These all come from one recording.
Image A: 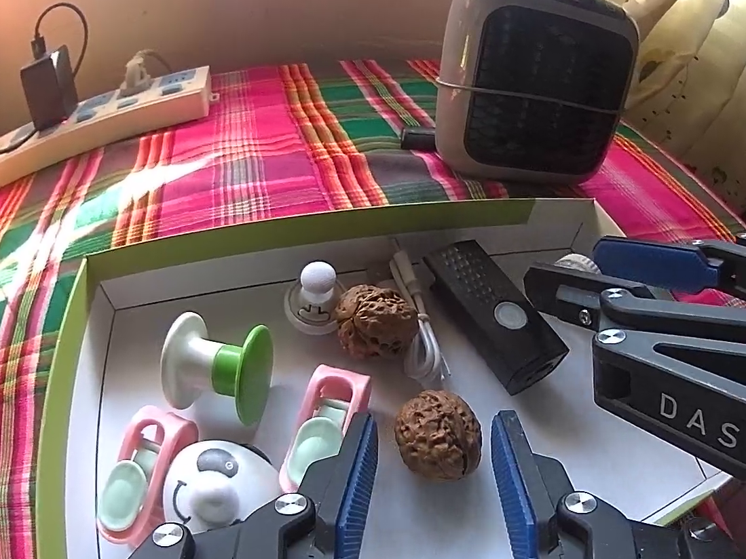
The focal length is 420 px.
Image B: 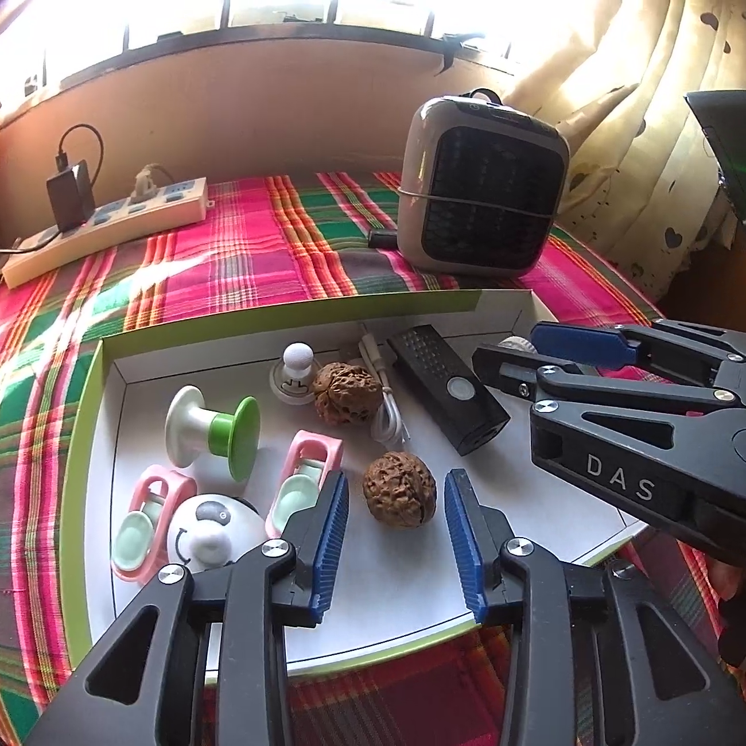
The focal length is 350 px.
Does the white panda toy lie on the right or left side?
left

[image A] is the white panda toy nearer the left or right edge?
left

